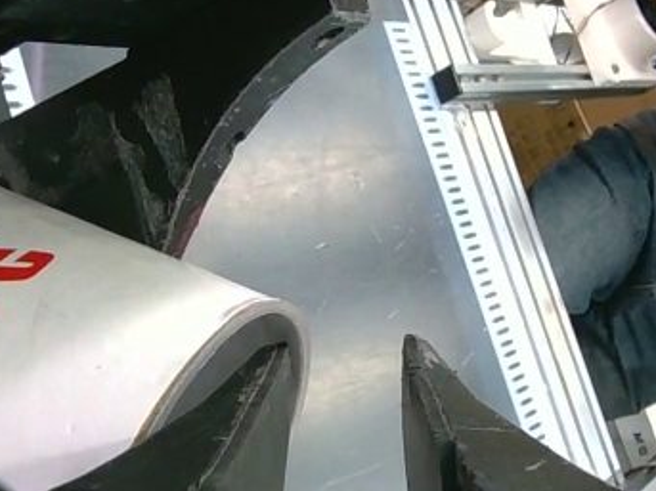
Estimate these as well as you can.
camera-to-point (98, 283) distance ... 11cm.
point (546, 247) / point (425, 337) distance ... 28cm.
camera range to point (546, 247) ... 82cm.
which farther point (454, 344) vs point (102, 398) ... Point (454, 344).
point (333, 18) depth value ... 14cm.
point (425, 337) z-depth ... 60cm.
